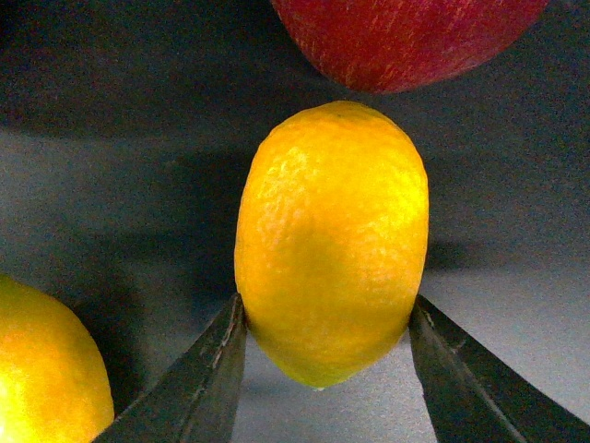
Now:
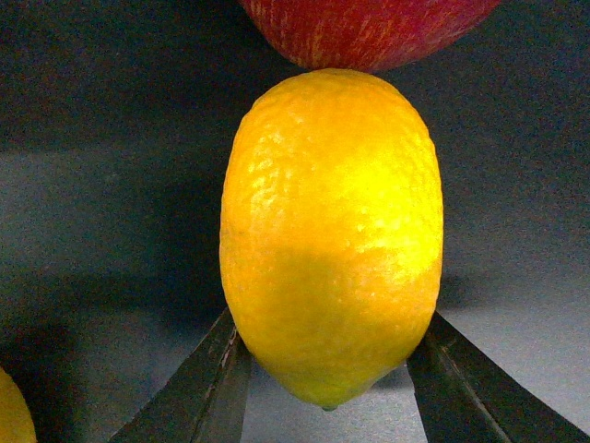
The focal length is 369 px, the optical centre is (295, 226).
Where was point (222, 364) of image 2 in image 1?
on the gripper
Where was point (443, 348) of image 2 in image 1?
on the gripper
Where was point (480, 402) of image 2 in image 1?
on the gripper
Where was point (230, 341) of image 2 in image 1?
on the gripper
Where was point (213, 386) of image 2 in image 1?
on the gripper
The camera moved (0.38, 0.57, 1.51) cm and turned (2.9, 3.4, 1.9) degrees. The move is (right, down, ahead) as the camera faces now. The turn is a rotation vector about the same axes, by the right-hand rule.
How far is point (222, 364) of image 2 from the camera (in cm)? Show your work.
Match in image 1: it moves with the camera, so can't triangulate
Depth by eye: about 7.0 cm
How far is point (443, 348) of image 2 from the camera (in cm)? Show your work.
Match in image 1: it moves with the camera, so can't triangulate
Depth by eye: about 7.6 cm
